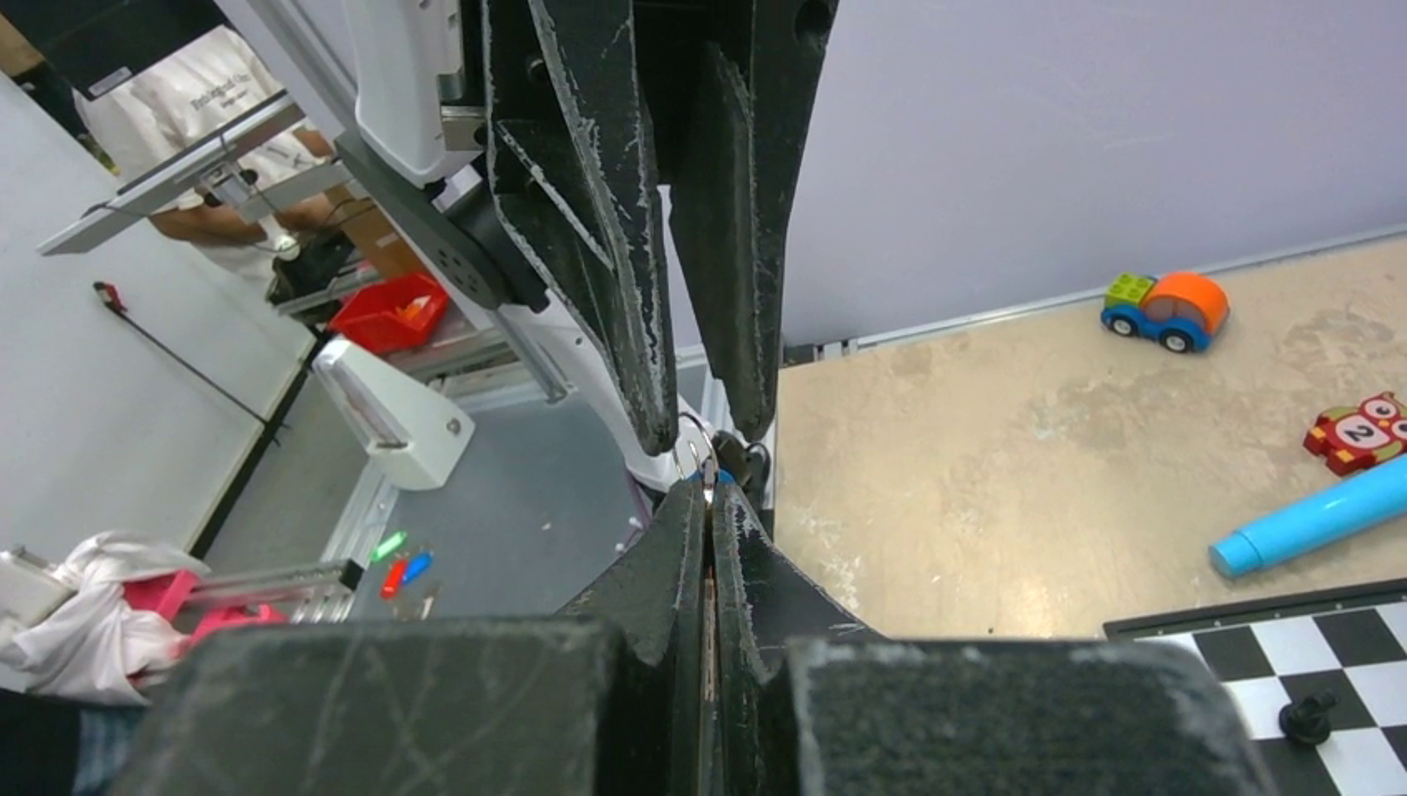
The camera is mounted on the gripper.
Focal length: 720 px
A graduated filter darkens the photo progressively toward its bottom edge. Which of the owl block at (x=1356, y=435) or the small toy car at (x=1170, y=310) gets darkened more?

the owl block

Reading the photo row by row from the bottom, which of the owl block at (x=1356, y=435) or the small toy car at (x=1170, y=310) would you reach first?

the owl block

